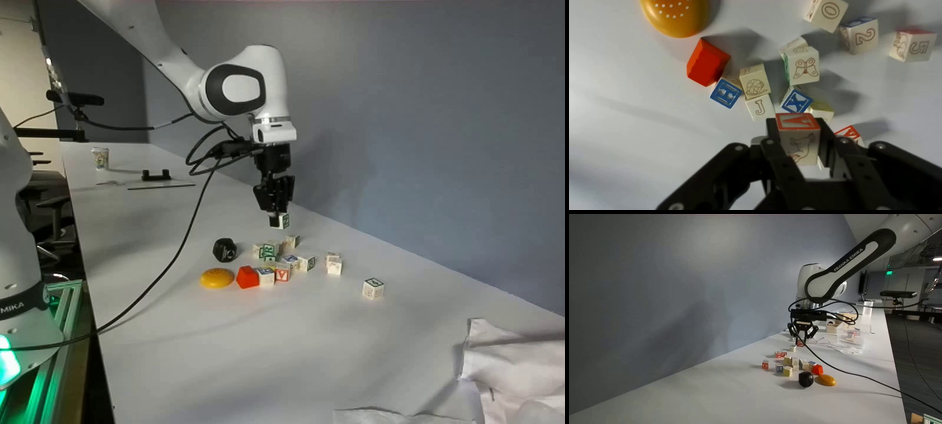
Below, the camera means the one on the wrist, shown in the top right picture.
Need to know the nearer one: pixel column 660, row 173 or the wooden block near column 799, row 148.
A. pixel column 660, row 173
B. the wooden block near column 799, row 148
B
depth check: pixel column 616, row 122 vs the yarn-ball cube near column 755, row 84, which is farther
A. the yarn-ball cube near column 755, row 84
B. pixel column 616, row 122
B
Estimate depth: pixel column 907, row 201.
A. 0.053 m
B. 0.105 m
B
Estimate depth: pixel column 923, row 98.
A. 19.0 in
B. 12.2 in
B
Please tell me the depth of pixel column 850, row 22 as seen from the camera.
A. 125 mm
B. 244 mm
B
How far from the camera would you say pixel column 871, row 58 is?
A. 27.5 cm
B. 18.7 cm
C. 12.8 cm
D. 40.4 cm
A
